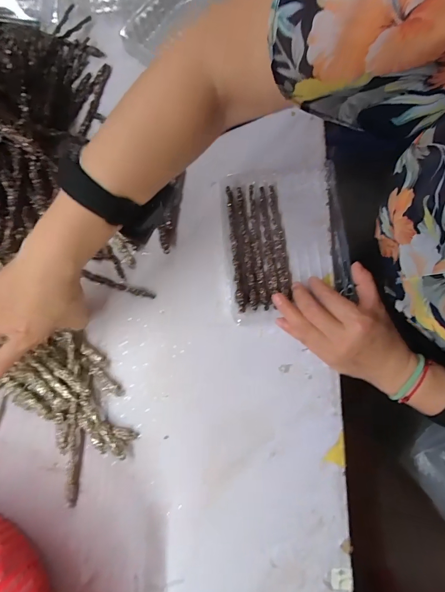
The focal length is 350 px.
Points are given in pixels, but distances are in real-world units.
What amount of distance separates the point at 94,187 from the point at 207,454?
0.999 feet

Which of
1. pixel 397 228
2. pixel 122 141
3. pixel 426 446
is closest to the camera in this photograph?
pixel 122 141

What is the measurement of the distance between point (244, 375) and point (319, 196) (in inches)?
9.41

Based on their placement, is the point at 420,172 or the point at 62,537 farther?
the point at 62,537

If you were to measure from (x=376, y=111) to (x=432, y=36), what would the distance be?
0.407 ft

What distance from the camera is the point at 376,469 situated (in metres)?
1.062

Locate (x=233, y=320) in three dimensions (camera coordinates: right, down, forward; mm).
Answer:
(13, 28, 417)

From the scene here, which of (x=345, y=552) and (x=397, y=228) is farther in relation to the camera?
(x=345, y=552)

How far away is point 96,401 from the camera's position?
420mm

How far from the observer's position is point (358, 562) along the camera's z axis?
3.004ft

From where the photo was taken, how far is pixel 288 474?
0.392m

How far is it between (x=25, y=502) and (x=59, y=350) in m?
0.170

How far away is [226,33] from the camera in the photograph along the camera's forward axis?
0.747 ft

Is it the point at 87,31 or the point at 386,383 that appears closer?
the point at 386,383

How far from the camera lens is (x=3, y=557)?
1.135 ft

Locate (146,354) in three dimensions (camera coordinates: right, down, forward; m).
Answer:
(-0.089, 0.068, 0.423)

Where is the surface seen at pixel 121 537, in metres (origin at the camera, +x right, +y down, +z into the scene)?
(-0.111, 0.268, 0.403)

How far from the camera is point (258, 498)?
390 millimetres

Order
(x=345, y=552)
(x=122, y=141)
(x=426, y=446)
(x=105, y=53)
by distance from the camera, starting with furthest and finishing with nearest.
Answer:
(x=426, y=446), (x=105, y=53), (x=345, y=552), (x=122, y=141)

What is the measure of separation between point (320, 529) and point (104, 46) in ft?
2.190

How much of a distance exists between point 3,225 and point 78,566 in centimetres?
39.7

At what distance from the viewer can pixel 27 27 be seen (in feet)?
1.619

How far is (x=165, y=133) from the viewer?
0.272 m
